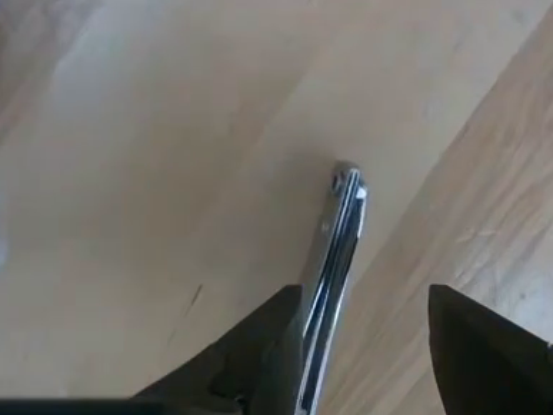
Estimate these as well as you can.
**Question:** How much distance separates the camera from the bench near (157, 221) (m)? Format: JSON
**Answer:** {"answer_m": 0.114}

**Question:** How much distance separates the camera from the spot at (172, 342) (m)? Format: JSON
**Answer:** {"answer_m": 0.122}

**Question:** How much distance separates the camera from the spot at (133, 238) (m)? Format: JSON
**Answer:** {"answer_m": 0.114}

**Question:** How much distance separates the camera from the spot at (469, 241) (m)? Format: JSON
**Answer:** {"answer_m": 0.135}

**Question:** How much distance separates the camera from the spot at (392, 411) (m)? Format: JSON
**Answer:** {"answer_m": 0.144}

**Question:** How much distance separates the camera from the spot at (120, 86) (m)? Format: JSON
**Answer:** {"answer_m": 0.106}

